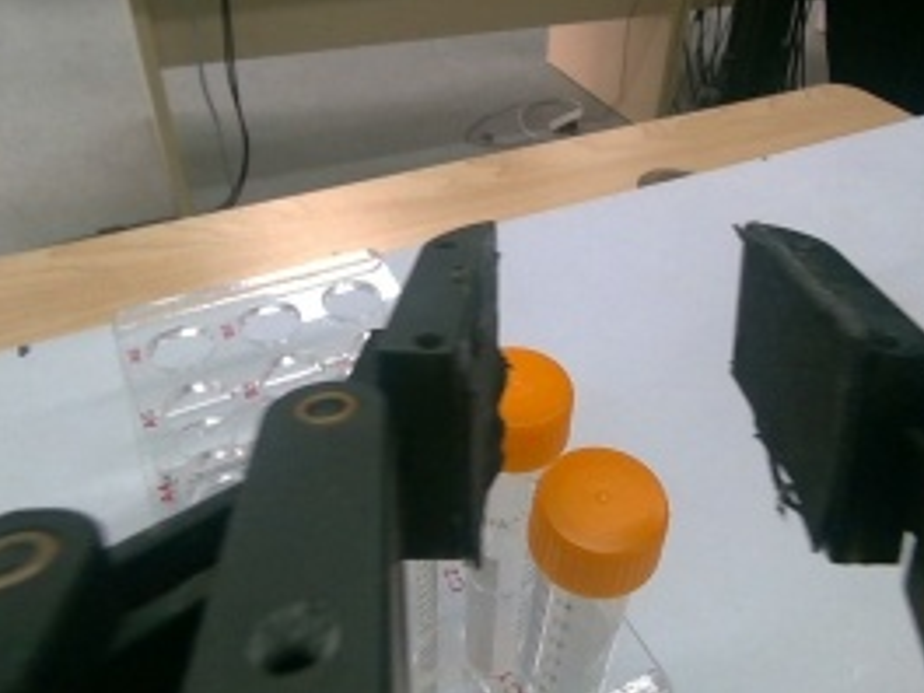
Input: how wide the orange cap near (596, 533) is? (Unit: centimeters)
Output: The span of the orange cap near (596, 533) from edge to edge is 2.0 centimeters.
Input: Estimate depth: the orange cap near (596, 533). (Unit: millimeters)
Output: From the lens, the orange cap near (596, 533) is about 110 millimeters away.
